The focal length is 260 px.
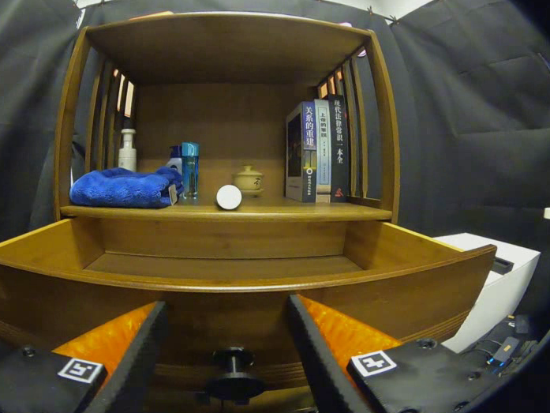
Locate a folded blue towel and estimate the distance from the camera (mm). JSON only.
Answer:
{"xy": [124, 188], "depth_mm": 349}

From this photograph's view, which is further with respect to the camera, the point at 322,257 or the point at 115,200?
the point at 322,257

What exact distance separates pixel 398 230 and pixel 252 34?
48.9 centimetres

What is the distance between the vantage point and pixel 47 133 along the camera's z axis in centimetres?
78.8

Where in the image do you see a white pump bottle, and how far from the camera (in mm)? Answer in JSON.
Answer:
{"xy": [127, 150], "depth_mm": 551}

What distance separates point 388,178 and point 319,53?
0.36 meters

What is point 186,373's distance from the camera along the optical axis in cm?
15.2

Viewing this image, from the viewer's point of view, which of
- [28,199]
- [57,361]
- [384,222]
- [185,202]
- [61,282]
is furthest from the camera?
[28,199]

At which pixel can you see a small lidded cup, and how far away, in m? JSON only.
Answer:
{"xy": [249, 179], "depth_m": 0.646}

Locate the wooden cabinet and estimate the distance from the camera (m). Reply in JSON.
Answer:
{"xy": [226, 57], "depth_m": 0.519}

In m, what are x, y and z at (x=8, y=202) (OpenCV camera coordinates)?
(-0.960, -0.010, 0.564)

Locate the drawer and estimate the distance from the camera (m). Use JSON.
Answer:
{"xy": [218, 286], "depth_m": 0.152}

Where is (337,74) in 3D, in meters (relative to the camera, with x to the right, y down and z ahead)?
(0.184, -0.394, 0.593)

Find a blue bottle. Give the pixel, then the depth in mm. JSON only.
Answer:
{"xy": [188, 170], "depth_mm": 599}

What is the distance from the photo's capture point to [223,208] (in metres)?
0.40

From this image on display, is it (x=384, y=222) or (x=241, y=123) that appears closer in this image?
(x=384, y=222)

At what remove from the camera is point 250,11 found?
3.307 ft

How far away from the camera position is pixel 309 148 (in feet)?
1.81

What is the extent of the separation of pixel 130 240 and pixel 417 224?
4.193ft

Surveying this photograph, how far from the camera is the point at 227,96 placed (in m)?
0.71

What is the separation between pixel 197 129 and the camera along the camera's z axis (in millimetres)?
704

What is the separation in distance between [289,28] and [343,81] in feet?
0.73

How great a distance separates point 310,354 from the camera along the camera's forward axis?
99 millimetres
